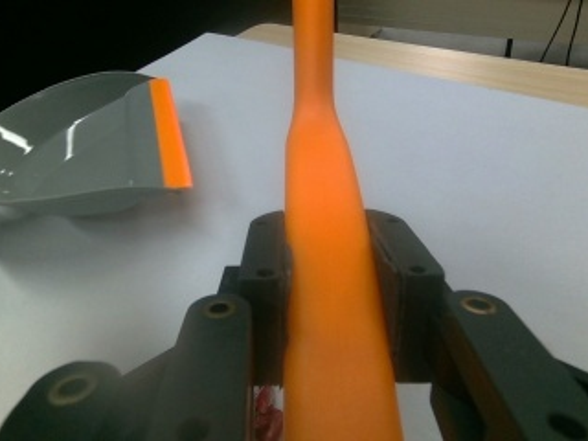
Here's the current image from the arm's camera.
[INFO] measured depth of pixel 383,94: 360 mm
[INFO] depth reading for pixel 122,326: 227 mm
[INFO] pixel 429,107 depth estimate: 333 mm
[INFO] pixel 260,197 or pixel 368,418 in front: pixel 368,418
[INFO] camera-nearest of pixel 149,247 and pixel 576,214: pixel 576,214
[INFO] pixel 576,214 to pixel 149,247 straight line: 264 mm
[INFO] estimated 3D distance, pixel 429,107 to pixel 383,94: 46 mm
